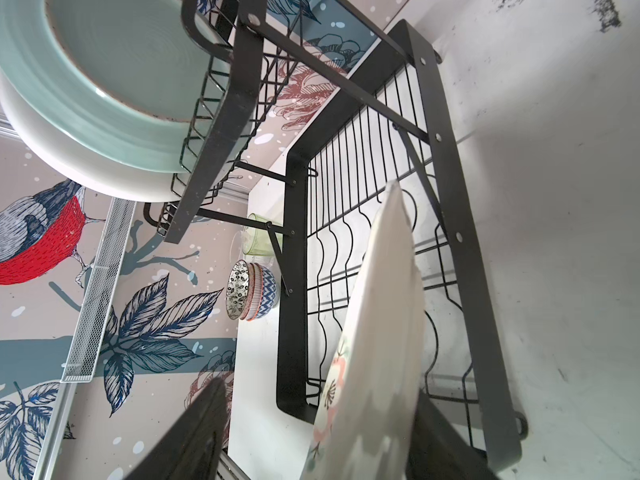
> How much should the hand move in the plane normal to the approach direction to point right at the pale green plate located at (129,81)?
15.5 cm left / 9.5 cm up
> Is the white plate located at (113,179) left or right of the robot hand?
left
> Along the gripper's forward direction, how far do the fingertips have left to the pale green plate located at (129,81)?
20.6 cm
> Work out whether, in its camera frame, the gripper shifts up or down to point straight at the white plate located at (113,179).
up
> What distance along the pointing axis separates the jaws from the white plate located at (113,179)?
17.1 cm
